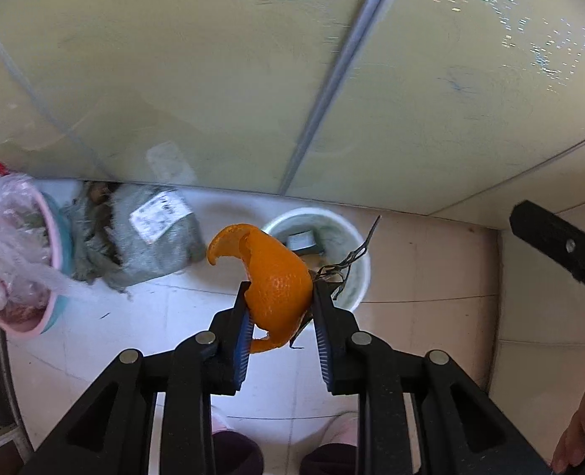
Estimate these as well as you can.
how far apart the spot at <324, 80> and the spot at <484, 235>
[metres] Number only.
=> 0.769
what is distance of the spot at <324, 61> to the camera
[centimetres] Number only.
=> 16.1
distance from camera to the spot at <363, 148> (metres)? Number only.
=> 0.290
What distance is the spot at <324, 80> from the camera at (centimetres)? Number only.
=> 18.3
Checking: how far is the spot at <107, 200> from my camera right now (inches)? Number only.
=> 16.1
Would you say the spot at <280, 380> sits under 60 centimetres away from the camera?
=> yes
